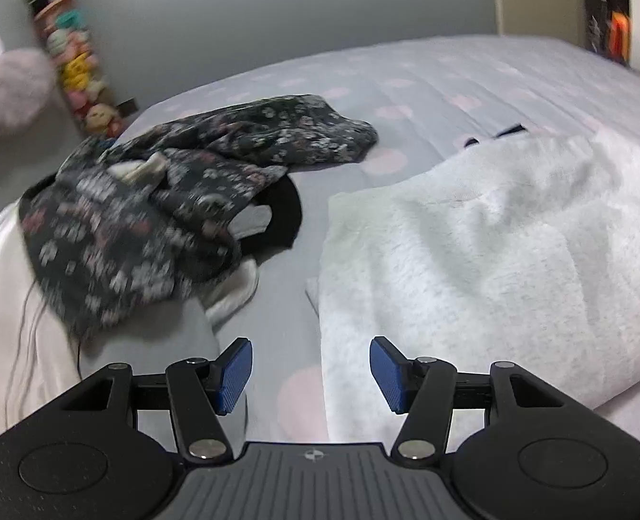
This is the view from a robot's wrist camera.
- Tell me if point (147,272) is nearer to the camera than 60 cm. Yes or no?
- Yes
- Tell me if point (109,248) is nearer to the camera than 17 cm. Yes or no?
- No
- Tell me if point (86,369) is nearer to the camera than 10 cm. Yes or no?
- No
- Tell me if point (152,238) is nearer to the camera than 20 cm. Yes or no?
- No
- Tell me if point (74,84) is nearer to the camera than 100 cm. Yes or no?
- No
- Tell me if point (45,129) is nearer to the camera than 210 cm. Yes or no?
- Yes
